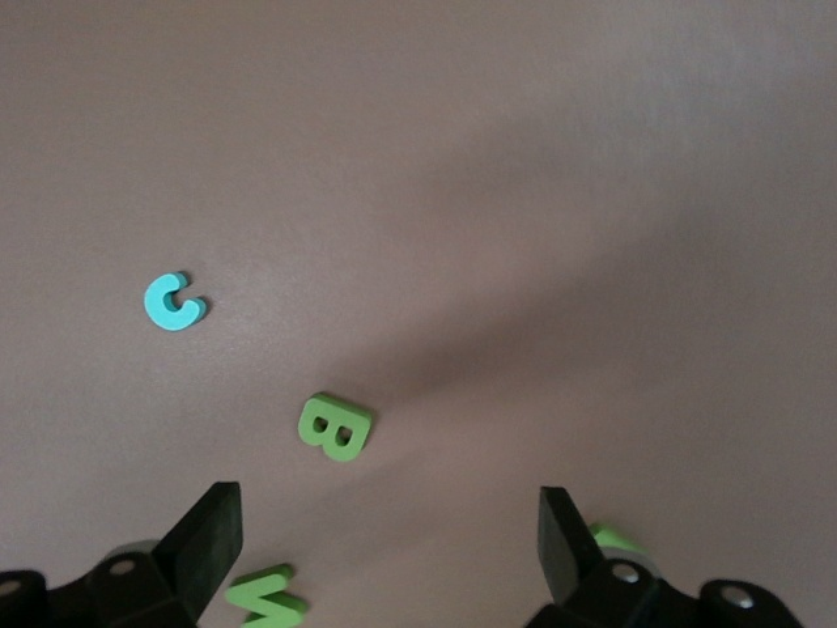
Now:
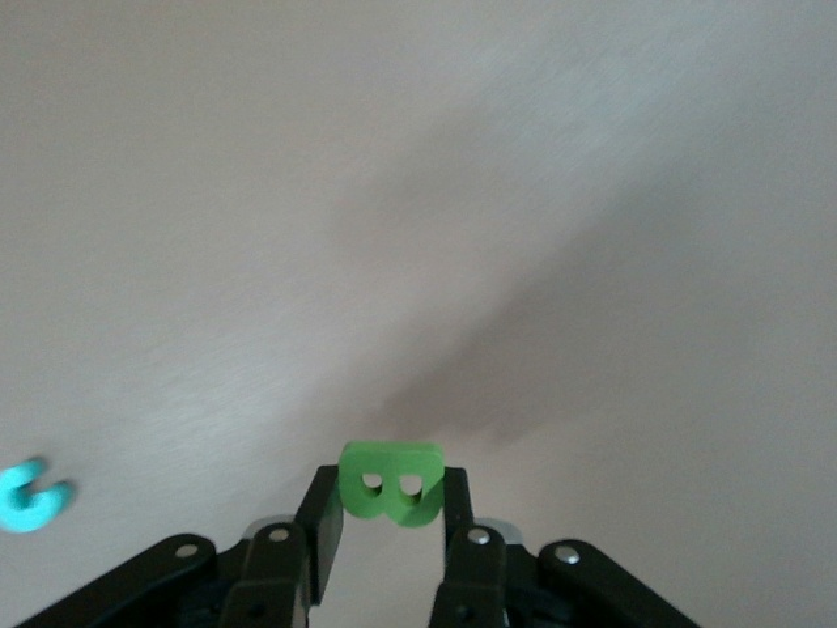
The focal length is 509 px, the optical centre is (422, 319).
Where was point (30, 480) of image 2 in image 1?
[179, 289]
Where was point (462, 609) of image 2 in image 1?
on the gripper
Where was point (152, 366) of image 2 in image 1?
[295, 225]
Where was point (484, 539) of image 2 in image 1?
on the gripper
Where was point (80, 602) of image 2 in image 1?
on the gripper
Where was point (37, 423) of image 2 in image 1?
[192, 244]
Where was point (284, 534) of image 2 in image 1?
on the gripper
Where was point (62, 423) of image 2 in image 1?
[211, 249]
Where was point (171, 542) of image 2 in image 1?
on the gripper
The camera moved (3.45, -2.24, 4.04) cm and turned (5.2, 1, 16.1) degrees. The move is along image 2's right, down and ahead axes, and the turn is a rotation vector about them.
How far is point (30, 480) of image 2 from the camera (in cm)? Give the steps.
Match in image 1: (179, 289)
Lens distortion: small
Without the rotation = (179, 289) rotated by (-5.2, -1, -16.1) degrees = (175, 405)
Disparity in x = 175 − 30 = 145 px
Pixels from centre = 175 − 422 = -247 px
Depth = (focal length × move right − pixels from centre × move ahead) ÷ disparity = (509 × 3.45 − (-247) × 4.04) ÷ 145 = (1756.05 − (-997.88)) ÷ 145 = 2753.93 ÷ 145 = 19.0 cm
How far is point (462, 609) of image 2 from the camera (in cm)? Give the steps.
Match in image 1: it moves with the camera, so can't triangulate
Depth by eye ≈ 8.6 cm
